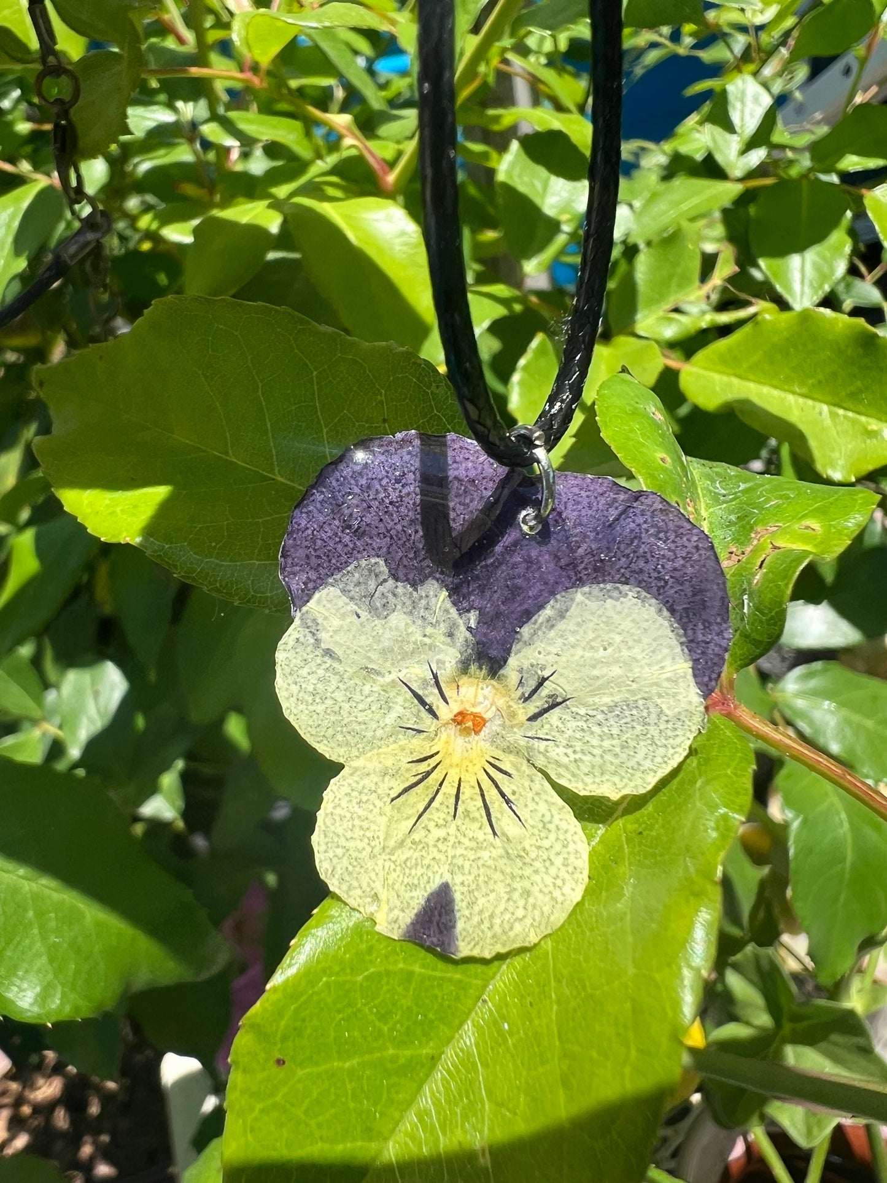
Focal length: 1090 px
Input: Guess the length of the purple petal at (490, 542). Report lengths in inches.
Output: About 1.0 in.
Input: Would the green leaf at (220, 431) make it through a 0.4 in-wide passage?
Output: No.
Input: Planning a pinch grasp on the resin flower pendant at (484, 678): how wide is it? Report lengths in inches.
Output: About 1.0 in.
